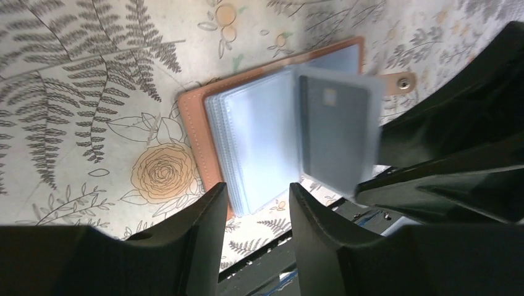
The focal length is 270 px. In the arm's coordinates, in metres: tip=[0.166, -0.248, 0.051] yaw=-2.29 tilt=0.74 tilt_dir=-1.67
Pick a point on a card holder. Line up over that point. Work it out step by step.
Card holder: at (293, 121)
Spot straight below the gripper: (230, 161)
Gap right in the image ≈ 0.052 m
Gap up in the image ≈ 0.016 m
Image right, in the arm's axes = (cos(yaw), sin(yaw)) = (cos(-2.29), sin(-2.29)) = (-0.659, -0.752)
Image up, in the arm's axes = (-sin(yaw), cos(yaw)) = (0.752, -0.659)
Move = gap right · image right + gap up · image up = 0.052 · (-0.659, -0.752) + 0.016 · (0.752, -0.659) = (-0.022, -0.050) m
New position = tip + move = (0.166, -0.248) + (-0.022, -0.050) = (0.144, -0.298) m
Length of the move = √((-0.022)² + (-0.050)²) = 0.055 m
Lined up before moving (within 0.02 m)? 0.055 ≥ 0.02, so no
